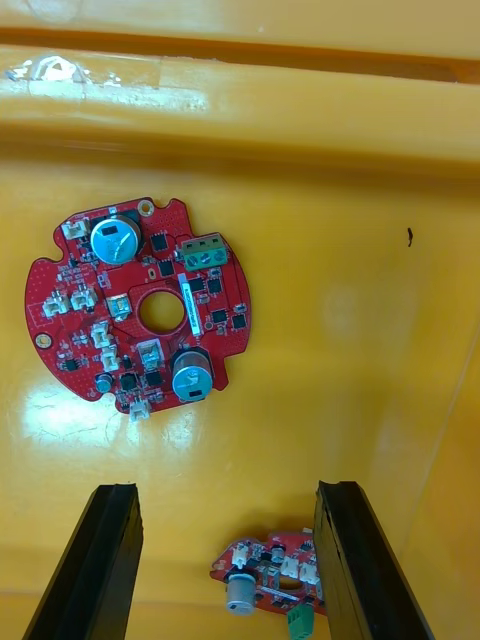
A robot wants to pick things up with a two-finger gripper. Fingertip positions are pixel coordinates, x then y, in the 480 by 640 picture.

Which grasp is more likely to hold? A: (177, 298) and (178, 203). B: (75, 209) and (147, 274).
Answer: B

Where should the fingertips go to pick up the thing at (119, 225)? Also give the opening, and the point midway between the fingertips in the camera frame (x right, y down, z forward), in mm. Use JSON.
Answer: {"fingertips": [[71, 235], [172, 232]], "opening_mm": 38, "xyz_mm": [-40, -28, 146]}

